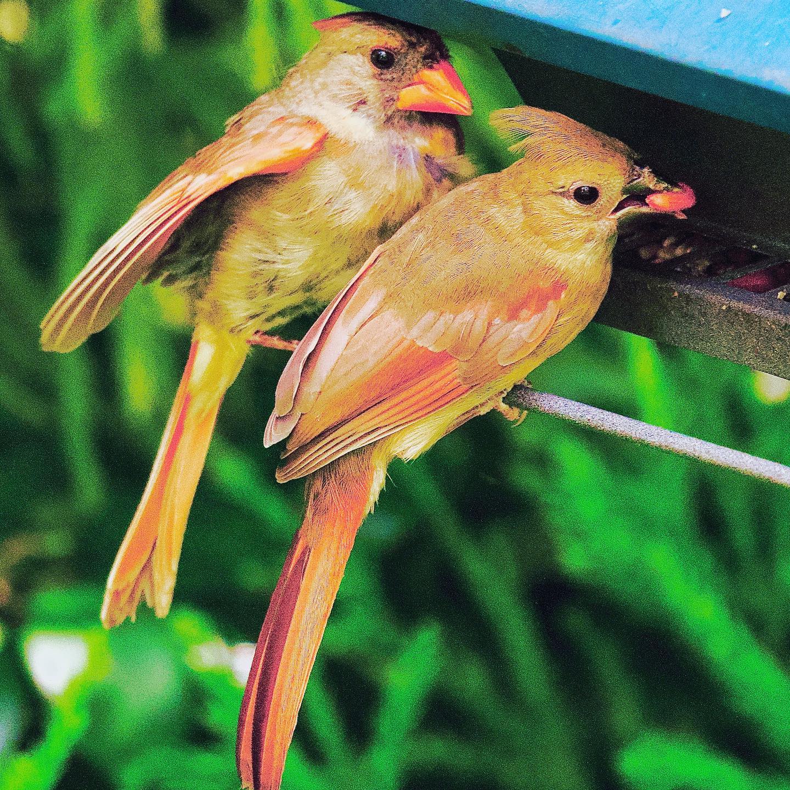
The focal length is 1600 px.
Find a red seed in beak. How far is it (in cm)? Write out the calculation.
Pixel: (671, 200)
Edge pixels: (646, 203), (696, 197)
Span in the image = √((696 − 646)² + (203 − 197)²) = 50 px
Physical span ≈ 1.4 cm
Distance from the camera = focal length × physical span / span in the image = 1600 × 1.4 / 50 = 44.8 cm
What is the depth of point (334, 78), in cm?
48.7
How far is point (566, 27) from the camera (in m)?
0.397
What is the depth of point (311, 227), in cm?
48.7
